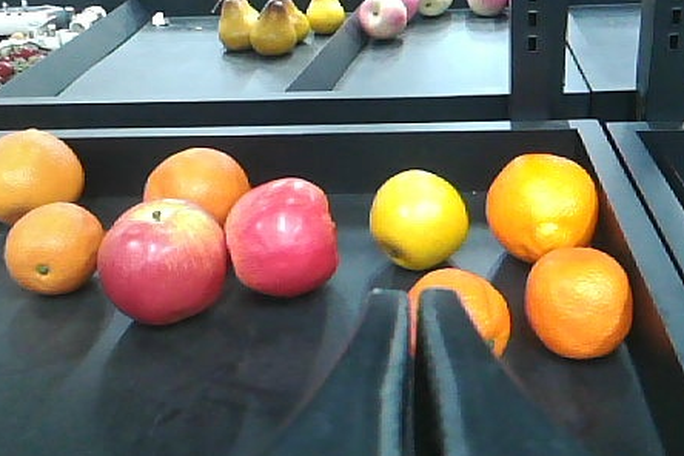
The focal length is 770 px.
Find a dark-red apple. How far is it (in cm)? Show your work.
Location: (279, 227)
Opposite edges: (266, 184), (298, 295)
Size in pixels = √((298 − 266)² + (295 − 184)²) = 116 px
Physical size ≈ 8.9 cm
Distance = focal length × physical size / size in pixels = 770 × 8.9 / 116 = 59.1 cm
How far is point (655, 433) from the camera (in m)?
0.469
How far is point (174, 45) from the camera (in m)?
1.337
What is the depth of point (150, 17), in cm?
150.7
